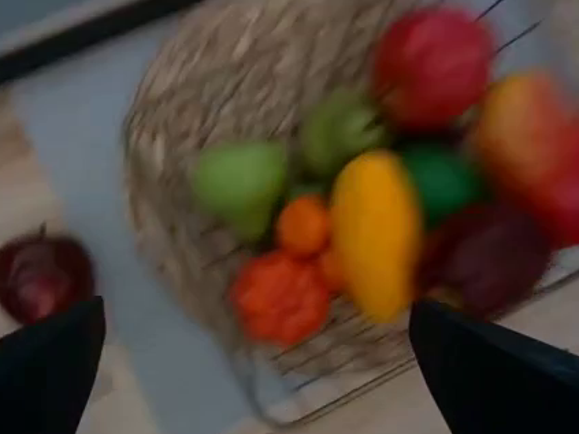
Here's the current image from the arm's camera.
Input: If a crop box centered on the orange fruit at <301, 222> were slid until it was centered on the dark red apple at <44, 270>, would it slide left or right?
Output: Left
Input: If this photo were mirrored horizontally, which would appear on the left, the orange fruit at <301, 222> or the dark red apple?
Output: The orange fruit
